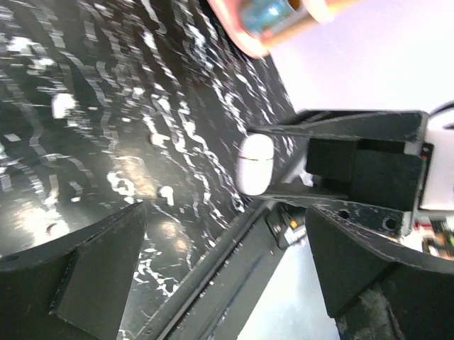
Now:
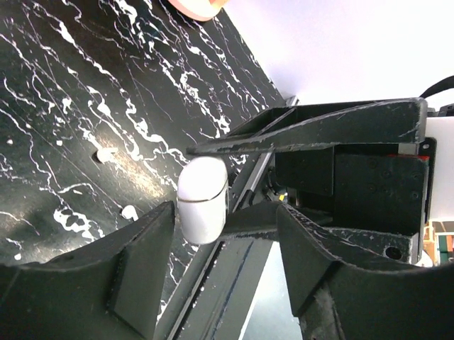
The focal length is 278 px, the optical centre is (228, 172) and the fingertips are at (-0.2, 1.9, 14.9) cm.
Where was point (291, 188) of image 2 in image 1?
[317, 175]
